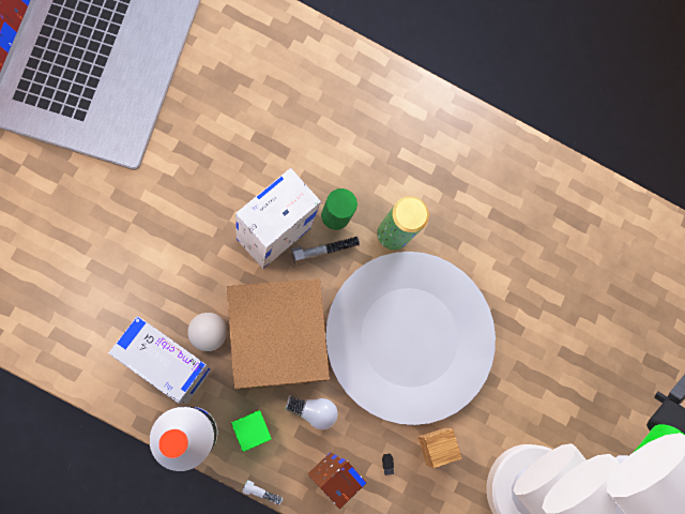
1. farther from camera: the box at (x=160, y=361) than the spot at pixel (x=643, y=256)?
No.
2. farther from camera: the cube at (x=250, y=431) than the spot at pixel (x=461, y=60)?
No.
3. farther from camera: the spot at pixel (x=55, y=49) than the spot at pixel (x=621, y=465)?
Yes.
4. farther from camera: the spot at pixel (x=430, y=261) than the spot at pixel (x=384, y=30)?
No.
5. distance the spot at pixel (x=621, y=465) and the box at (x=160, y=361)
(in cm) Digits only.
56.0
